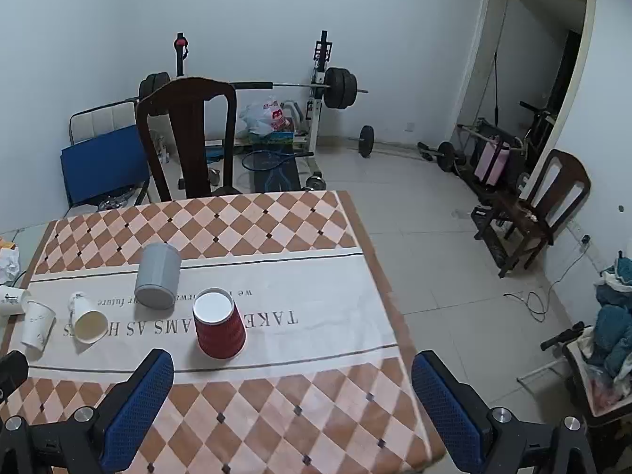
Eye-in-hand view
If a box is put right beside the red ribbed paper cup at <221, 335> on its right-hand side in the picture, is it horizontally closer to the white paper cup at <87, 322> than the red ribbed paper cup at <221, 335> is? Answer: no
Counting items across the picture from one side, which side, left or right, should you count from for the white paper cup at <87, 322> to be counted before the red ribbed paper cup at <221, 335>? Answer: left
